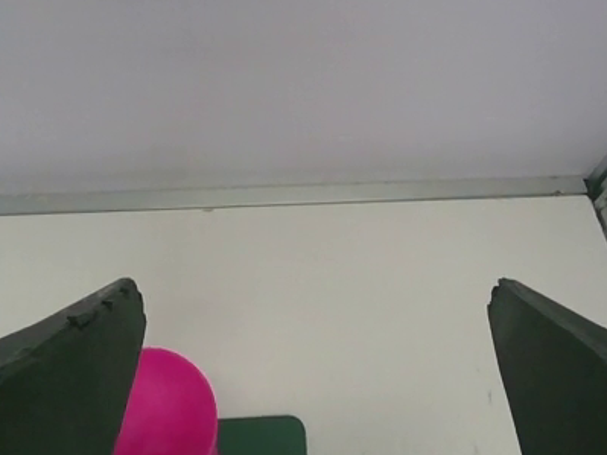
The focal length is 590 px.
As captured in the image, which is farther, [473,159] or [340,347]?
[473,159]

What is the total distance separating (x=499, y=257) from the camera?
58.1cm

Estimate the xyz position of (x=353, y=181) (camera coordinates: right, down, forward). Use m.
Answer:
(0.054, -0.049, 0.631)

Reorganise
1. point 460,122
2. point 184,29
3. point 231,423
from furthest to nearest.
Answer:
point 460,122 → point 231,423 → point 184,29

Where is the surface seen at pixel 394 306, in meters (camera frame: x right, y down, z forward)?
(0.084, 0.073, 0.544)

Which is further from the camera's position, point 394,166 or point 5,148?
point 394,166

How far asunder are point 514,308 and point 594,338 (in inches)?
1.22

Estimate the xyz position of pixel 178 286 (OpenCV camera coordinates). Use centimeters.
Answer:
(-11.2, 5.3, 53.9)

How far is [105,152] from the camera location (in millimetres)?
550

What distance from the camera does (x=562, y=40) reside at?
485mm

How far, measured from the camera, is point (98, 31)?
434 millimetres

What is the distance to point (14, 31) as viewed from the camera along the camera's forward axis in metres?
0.427

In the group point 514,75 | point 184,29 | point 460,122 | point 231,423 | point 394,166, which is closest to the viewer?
point 184,29

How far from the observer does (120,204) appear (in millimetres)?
593

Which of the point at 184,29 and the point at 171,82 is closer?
the point at 184,29

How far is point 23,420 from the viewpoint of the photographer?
91 mm

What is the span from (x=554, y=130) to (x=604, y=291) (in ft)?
0.549

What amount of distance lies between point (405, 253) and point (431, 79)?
16.7cm

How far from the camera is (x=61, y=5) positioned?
41.2 cm

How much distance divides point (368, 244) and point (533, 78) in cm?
21.4

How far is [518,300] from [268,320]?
1.350 feet

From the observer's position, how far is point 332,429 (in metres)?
0.482

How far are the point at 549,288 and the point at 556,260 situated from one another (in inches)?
1.31
